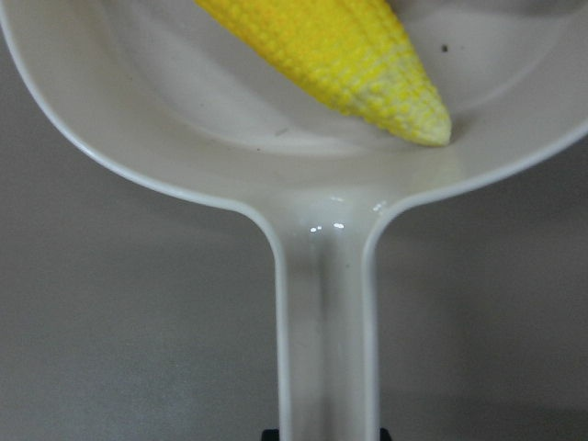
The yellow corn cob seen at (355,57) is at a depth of 0.140 m.
